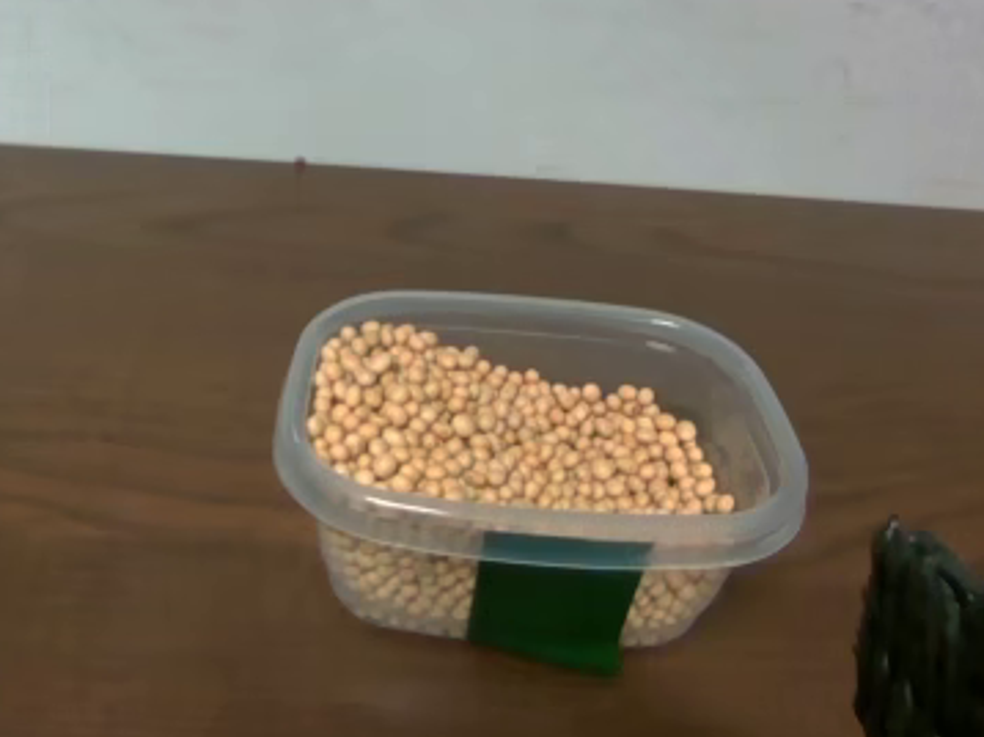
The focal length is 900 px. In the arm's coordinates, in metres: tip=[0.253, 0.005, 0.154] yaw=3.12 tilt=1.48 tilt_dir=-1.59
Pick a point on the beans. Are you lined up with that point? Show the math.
Beans: pixel (515, 438)
Spot straight below the gripper: below the image
Gap right in the image ≈ 0.041 m
Gap up in the image ≈ 0.166 m
Image right, in the arm's axes = (cos(yaw), sin(yaw)) = (cos(3.12), sin(3.12)) = (-1.000, 0.022)
Image up, in the arm's axes = (-sin(yaw), cos(yaw)) = (-0.022, -1.000)
Move = gap right * image right + gap up * image up = 0.041 * (-1.000, 0.022) + 0.166 * (-0.022, -1.000) = (-0.045, -0.165) m
Target = tip + move = (0.253, 0.005) + (-0.045, -0.165) = (0.208, -0.160) m
Length of the move = sqrt((-0.045)^2 + (-0.165)^2) = 0.171 m
Lined up (within 0.02 m)? 0.171 >= 0.02, so no
